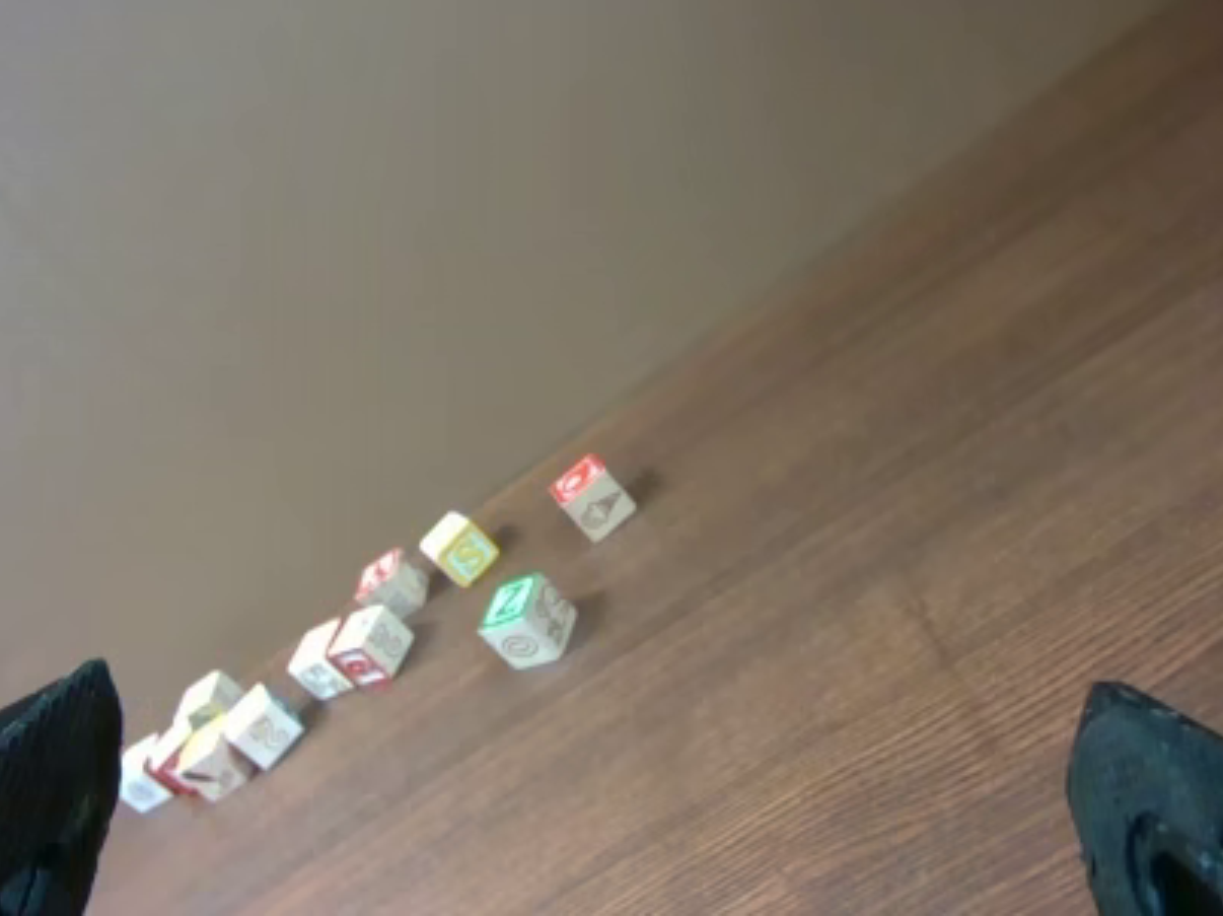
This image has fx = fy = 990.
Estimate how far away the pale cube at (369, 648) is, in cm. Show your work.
True size ≈ 4.0 cm
Edge pixels: (345, 674), (396, 622)
Size in the image = √((396 - 345)² + (674 - 622)²) = 73 px
Distance from the camera = focal length · true size / size in the image = 990 · 4.0 / 73 = 54.2 cm
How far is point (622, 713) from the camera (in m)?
0.397
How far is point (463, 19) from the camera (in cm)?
54.8
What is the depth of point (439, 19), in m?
0.547
